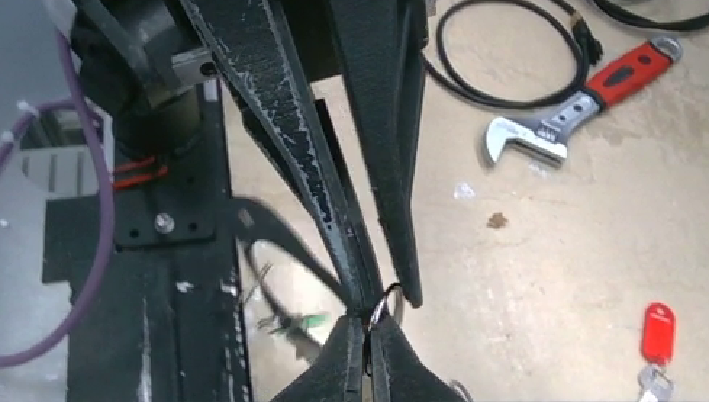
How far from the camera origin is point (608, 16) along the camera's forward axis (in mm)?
625

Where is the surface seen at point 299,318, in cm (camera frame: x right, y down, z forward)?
(-3.8, 8.1, 44.0)

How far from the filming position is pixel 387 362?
0.107 meters

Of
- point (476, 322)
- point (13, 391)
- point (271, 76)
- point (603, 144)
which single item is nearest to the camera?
point (271, 76)

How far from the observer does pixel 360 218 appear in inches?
5.74

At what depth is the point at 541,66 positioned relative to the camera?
1.912 ft

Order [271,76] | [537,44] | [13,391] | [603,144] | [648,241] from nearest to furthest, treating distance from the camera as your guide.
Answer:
[271,76] < [13,391] < [648,241] < [603,144] < [537,44]

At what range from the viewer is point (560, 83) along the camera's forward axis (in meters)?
0.572

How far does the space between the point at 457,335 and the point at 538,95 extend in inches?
9.64

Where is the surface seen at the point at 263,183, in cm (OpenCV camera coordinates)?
(-7.1, -1.4, 49.4)

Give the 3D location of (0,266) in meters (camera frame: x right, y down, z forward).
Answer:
(-0.241, 0.044, 0.436)

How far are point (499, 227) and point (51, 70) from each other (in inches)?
15.35

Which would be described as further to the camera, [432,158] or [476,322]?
[432,158]

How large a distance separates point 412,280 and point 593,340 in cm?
34.8

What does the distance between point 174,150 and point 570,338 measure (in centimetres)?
32.2

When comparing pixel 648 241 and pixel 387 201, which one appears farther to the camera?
pixel 648 241

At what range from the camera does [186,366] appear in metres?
0.413

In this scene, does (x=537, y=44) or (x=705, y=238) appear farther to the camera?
(x=537, y=44)

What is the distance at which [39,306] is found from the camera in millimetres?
423

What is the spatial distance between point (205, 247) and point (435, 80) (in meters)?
0.253

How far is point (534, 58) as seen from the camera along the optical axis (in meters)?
0.587

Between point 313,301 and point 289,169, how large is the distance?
0.312 m

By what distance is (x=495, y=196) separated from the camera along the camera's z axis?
1.652 ft
